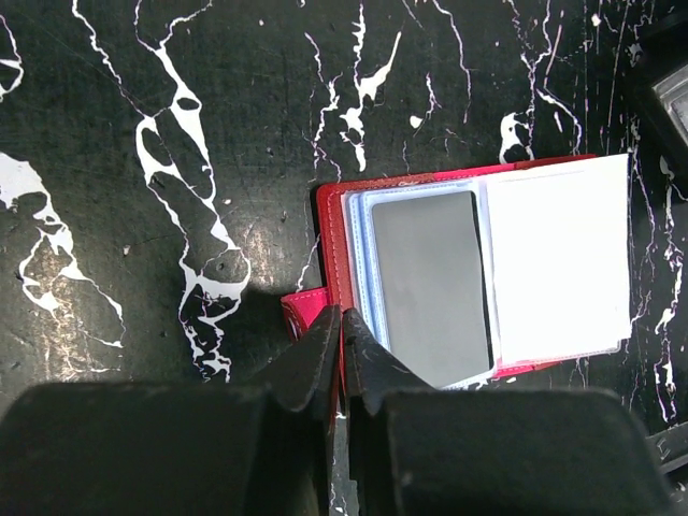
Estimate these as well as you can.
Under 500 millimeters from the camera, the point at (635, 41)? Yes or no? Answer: yes
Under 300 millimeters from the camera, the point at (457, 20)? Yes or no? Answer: yes
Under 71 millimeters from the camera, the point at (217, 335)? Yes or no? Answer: no
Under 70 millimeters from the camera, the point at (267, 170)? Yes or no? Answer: no
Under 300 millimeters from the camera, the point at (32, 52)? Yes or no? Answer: yes
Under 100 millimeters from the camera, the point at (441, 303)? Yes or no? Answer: no
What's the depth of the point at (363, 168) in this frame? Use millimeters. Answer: Maybe 181 millimeters.
